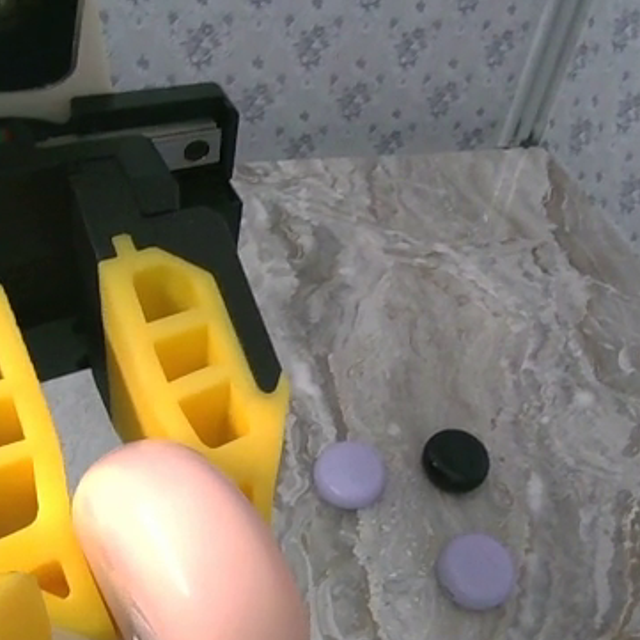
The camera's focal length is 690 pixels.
If the black puck at pixel 456,458 were shoved to the left across the picture, would it head toward the edge or the middle?
the middle
If I poke the black puck at pixel 456,458 on its right side, will it slide toward the centre of the photo?
yes
